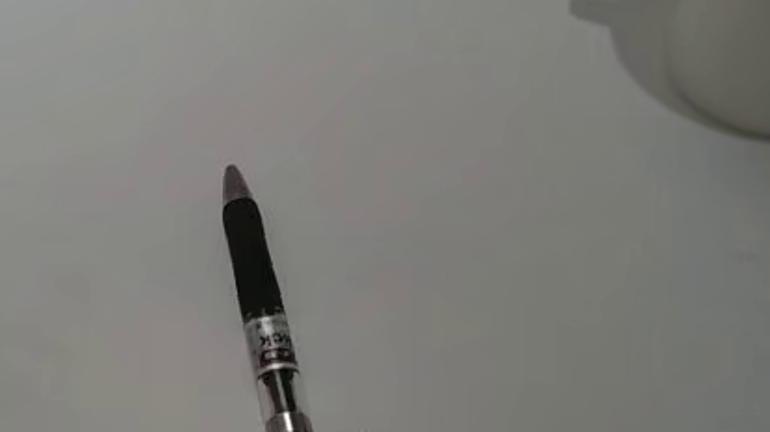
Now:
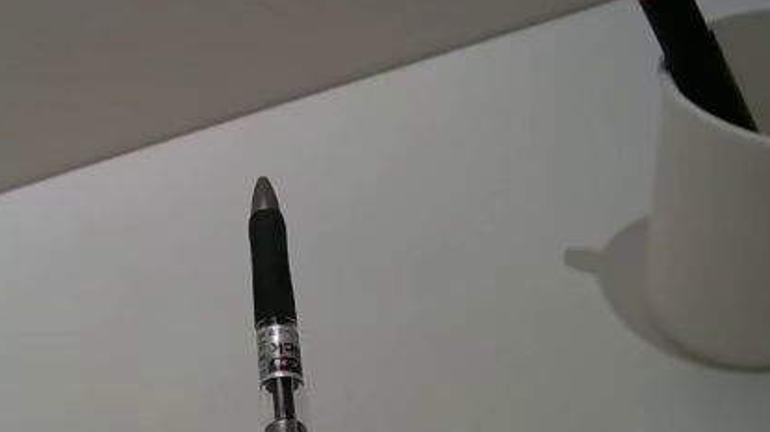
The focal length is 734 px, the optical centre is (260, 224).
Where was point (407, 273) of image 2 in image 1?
[377, 17]
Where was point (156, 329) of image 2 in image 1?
[56, 73]
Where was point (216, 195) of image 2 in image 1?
out of view
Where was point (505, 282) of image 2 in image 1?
[498, 32]
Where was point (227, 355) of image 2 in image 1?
[146, 106]
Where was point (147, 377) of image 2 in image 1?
[43, 130]
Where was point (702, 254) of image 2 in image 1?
out of view
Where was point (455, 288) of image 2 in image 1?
[436, 36]
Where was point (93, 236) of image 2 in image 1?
out of view
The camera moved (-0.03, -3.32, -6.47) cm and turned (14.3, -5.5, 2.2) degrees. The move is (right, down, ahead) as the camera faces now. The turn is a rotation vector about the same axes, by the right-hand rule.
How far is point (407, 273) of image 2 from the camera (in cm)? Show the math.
Match in image 1: (377, 17)
Lens distortion: small
Without the rotation = (377, 17) rotated by (-14.3, 5.5, -2.2) degrees = (440, 198)
Shift in y = 198 - 273 = -75 px
Pixels from centre = 198 - 224 = -26 px
Depth = (focal length · move down - pixels from centre · move ahead) / shift = (734 · (-3.32) - (-26) · (-6.47)) / (-75) = (-2436.88 - 168.22) / (-75) = -2605.1 / (-75) = 34.7 cm
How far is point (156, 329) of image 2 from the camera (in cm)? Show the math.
Match in image 1: (56, 73)
Lens distortion: small
Without the rotation = (56, 73) rotated by (-14.3, 5.5, -2.2) degrees = (131, 266)
Shift in y = 266 - 329 = -63 px
Pixels from centre = 266 - 224 = 42 px
Depth = (focal length · move down - pixels from centre · move ahead) / shift = (734 · (-3.32) - 42 · (-6.47)) / (-63) = (-2436.88 - (-271.74)) / (-63) = -2165.14 / (-63) = 34.4 cm
